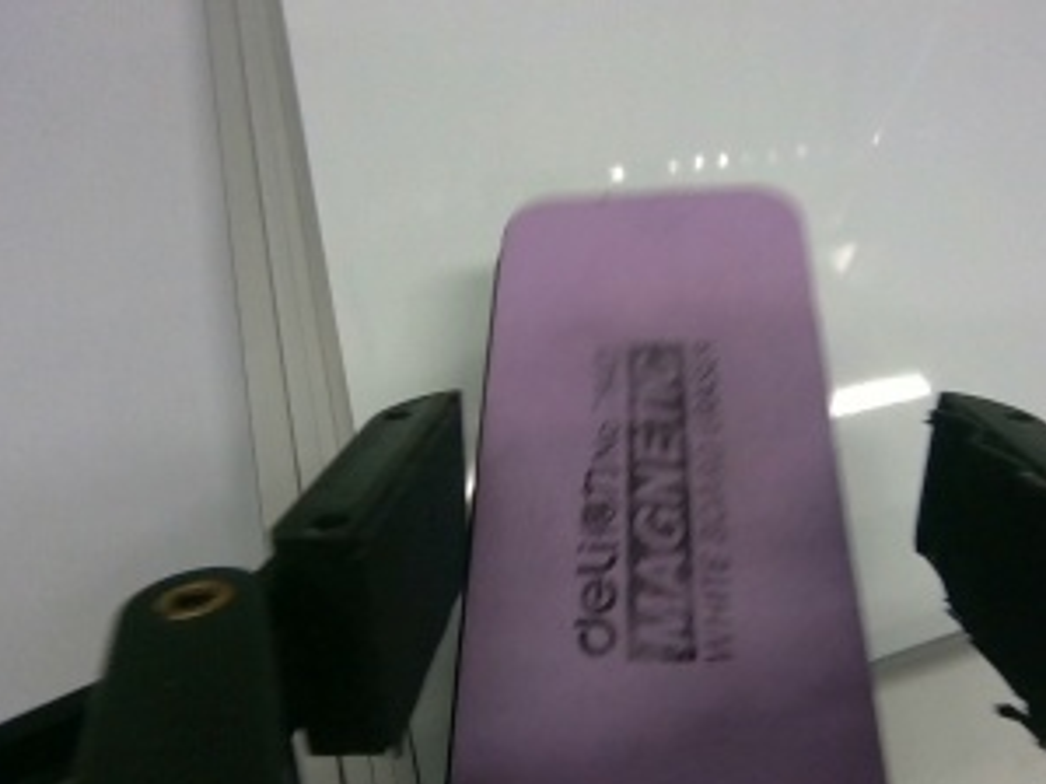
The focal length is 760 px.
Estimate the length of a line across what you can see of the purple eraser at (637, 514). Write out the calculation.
True span ≈ 4.7 cm
Edges: (477, 514), (841, 514)
Span in pixels = 841 - 477 = 364 px
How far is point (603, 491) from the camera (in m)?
0.114
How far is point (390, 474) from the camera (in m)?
0.080
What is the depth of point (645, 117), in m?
0.193
